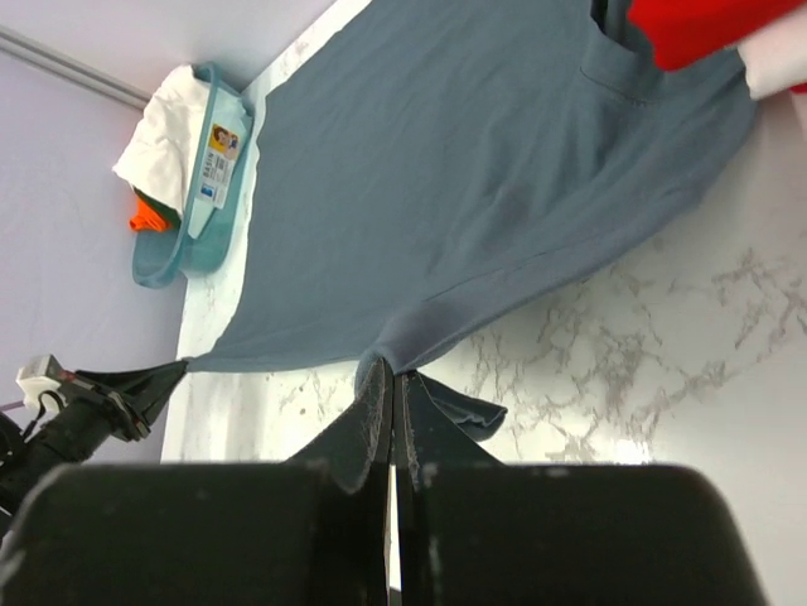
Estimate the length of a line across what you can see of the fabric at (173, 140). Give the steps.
Real span ≈ 21.8 cm
Edges: (146, 193), (204, 83)
Span in pixels = sqrt((204 - 146)^2 + (193 - 83)^2) = 124 px
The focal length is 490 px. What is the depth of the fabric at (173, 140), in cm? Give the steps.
Distance = focal length * real span / span in pixels = 490 * 21.8 / 124 = 86.1 cm
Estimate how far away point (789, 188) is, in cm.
25.3
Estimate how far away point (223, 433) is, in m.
0.666
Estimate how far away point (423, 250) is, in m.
0.430
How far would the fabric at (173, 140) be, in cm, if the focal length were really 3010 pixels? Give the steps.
Distance = focal length * real span / span in pixels = 3010 * 21.8 / 124 = 529.2 cm
